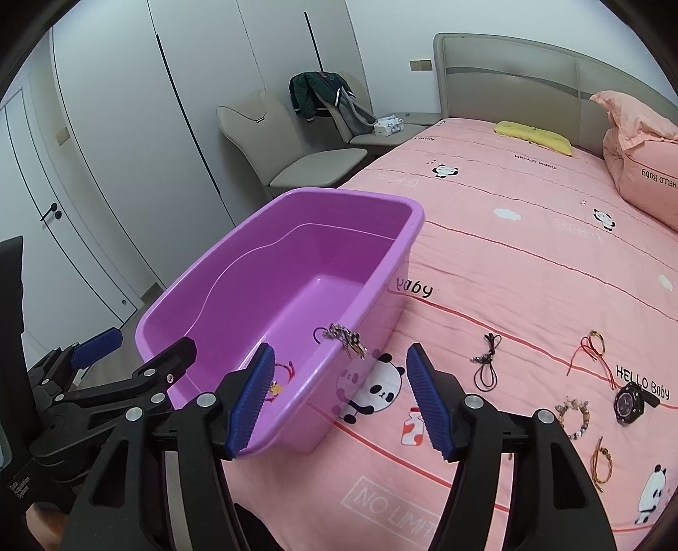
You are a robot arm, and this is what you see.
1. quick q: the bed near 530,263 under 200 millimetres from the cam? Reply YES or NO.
NO
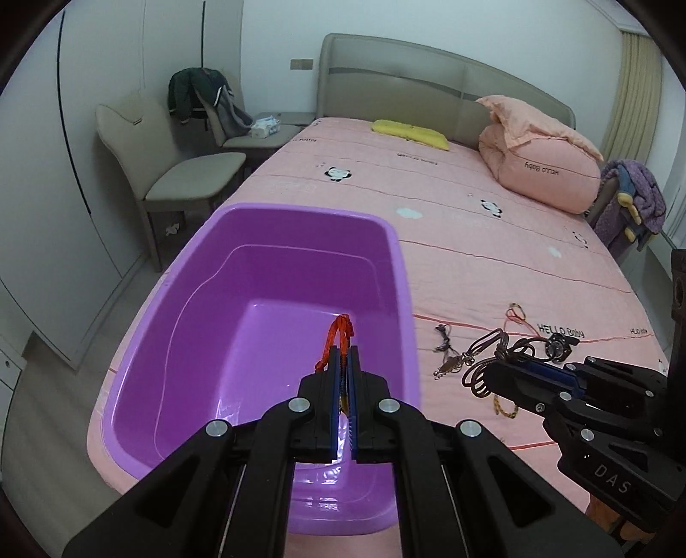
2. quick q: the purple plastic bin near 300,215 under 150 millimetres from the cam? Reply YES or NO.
NO
